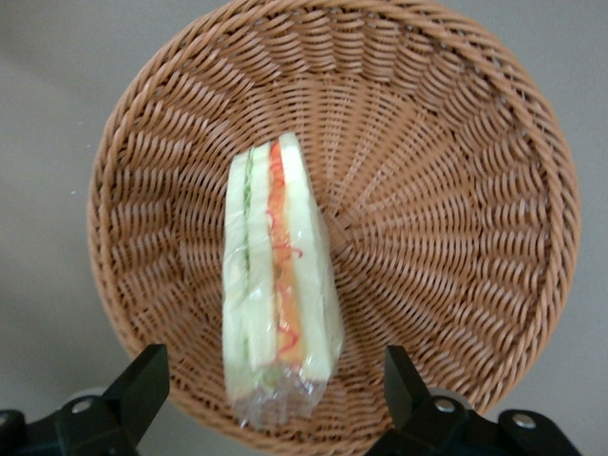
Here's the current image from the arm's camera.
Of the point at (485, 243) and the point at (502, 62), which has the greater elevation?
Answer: The point at (502, 62).
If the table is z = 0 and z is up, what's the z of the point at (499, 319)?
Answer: Roughly 0.041 m.
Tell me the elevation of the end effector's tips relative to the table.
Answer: Roughly 0.120 m.
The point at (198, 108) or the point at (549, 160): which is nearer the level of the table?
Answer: The point at (198, 108).
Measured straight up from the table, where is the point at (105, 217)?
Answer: Roughly 0.054 m.
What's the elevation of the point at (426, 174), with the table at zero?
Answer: Roughly 0.019 m.
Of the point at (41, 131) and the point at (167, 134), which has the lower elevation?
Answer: The point at (41, 131).
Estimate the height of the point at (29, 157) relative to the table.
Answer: Roughly 0.000 m.
